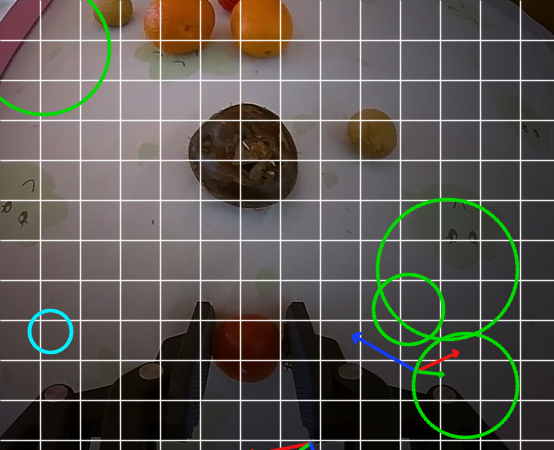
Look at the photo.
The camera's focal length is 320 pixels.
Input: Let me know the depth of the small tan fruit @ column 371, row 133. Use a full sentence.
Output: The depth of the small tan fruit @ column 371, row 133 is 13.4 centimeters.
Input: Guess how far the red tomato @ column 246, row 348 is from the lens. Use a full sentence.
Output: The estimated depth of the red tomato @ column 246, row 348 from the camera is 9.9 centimeters.
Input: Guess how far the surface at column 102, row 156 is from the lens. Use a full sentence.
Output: From the viewpoint of this photo, the surface at column 102, row 156 is 13.2 centimeters away.
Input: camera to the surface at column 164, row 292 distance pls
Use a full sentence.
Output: The depth of the surface at column 164, row 292 is 12.0 centimeters.
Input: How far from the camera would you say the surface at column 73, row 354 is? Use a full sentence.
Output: The z-distance from the camera to the surface at column 73, row 354 is 10.7 centimeters.
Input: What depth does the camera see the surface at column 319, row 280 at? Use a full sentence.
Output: Looking through the camera, the surface at column 319, row 280 is about 12.8 centimeters away.
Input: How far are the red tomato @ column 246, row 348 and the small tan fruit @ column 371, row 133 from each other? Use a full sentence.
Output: distance from the red tomato @ column 246, row 348 to the small tan fruit @ column 371, row 133 is roughly 10.3 centimeters
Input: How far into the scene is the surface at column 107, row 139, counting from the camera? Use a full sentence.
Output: The surface at column 107, row 139 has a depth from the camera of 13.5 centimeters.
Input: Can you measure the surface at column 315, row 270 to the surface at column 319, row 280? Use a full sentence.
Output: In the real scene, the surface at column 315, row 270 and the surface at column 319, row 280 are separated by 0.4 centimeters, point to point.
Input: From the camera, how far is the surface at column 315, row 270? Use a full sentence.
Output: The depth of the surface at column 315, row 270 is 12.9 centimeters.
